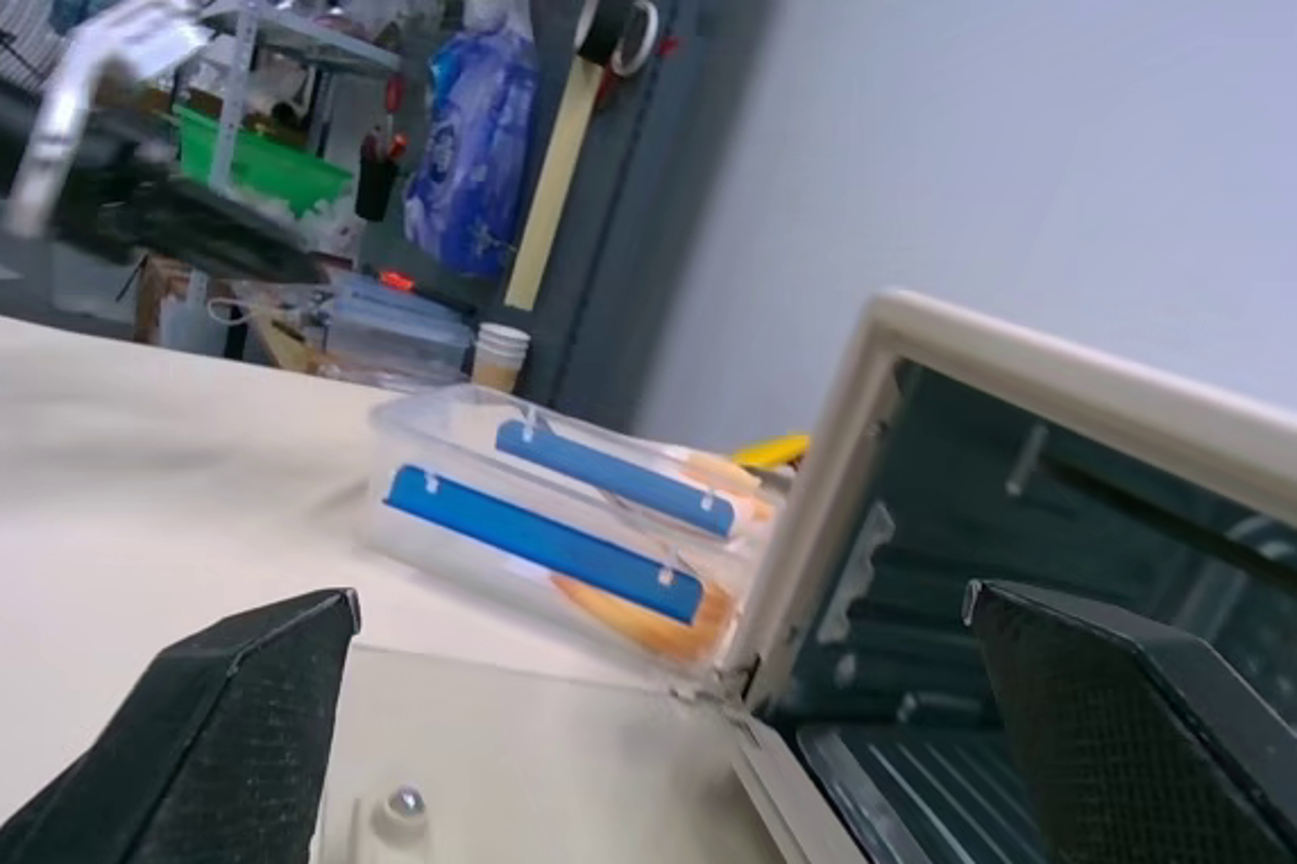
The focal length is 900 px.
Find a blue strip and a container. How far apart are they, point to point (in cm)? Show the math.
Blue strip: pixel (468, 511), depth ≈ 40.7 cm
Container: pixel (574, 522), depth ≈ 40.5 cm
Difference across the image ≈ 4.9 cm
Depth difference = 40.7 − 40.5 = 0.2 cm
Straight-line distance = √(difference across the image² + depth difference²) = √(4.9² + 0.2²) = 4.9 cm
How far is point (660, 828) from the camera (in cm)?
30.1
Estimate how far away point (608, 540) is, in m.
0.40
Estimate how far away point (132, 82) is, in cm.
37.3
